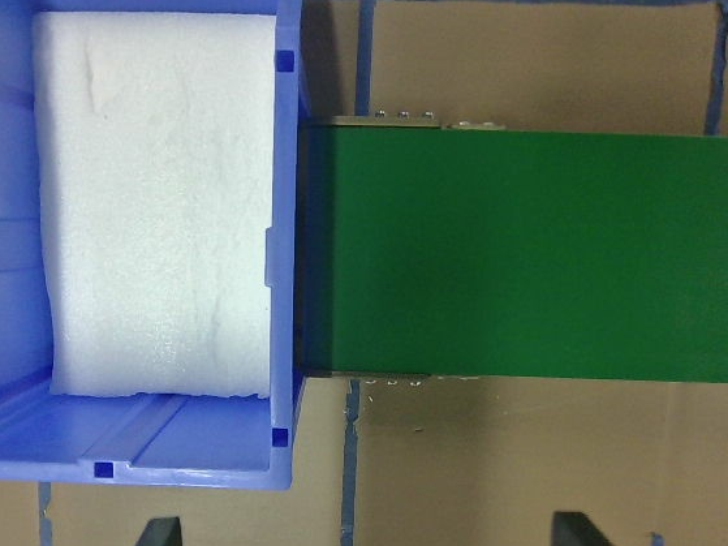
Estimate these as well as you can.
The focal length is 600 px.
- Compared with the jaws, is the foam at (156, 100) on the left or the right?
= left
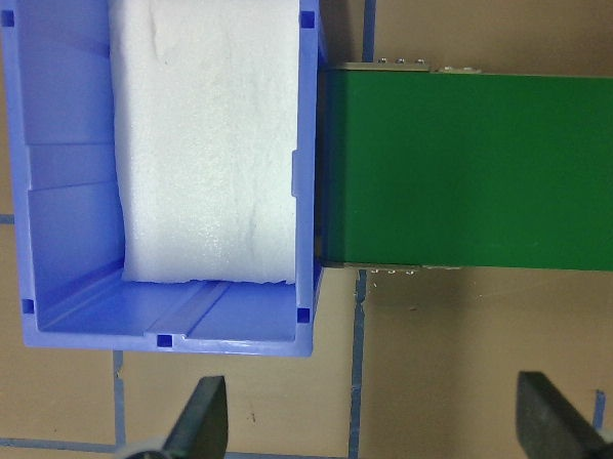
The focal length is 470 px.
- Compared with the jaws, is the foam at (206, 49) on the left or the right?
= left
